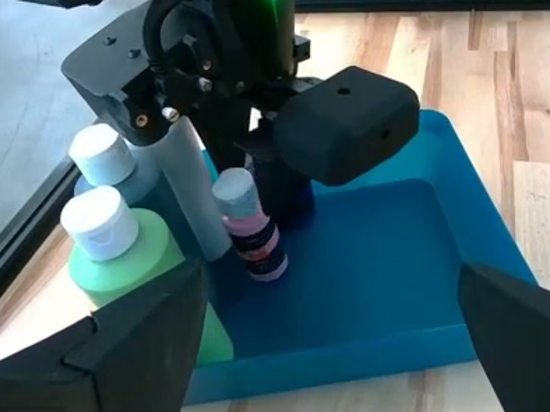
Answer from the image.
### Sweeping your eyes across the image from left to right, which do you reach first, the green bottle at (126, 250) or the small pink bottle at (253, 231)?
the green bottle

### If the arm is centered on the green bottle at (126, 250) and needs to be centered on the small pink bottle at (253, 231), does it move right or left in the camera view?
right

